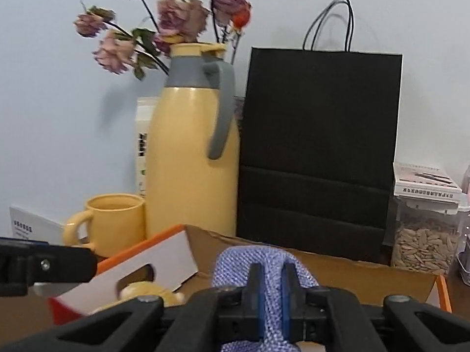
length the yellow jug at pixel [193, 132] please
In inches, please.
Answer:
Probably 9.7 inches.
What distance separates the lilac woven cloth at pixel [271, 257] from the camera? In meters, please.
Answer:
0.146 meters.
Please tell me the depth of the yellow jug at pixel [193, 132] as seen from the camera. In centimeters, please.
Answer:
Looks like 46.7 centimeters.
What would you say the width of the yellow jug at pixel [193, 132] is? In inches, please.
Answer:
Approximately 5.1 inches.
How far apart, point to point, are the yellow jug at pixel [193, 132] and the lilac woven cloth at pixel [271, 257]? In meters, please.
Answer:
My estimate is 0.352 meters.
